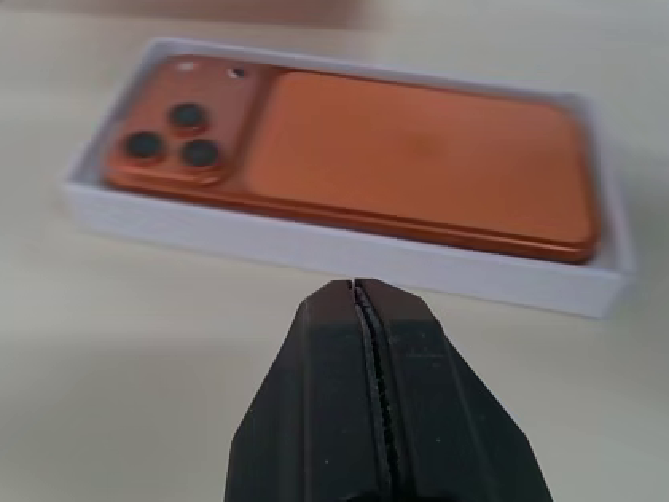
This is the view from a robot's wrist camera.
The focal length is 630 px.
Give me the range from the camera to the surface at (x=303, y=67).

0.237 m.

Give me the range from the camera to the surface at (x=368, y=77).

0.238 m.

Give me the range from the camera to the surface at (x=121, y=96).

0.227 m.

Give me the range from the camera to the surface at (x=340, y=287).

0.090 m.

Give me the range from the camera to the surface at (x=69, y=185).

0.193 m.

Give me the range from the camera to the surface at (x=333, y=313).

0.080 m.

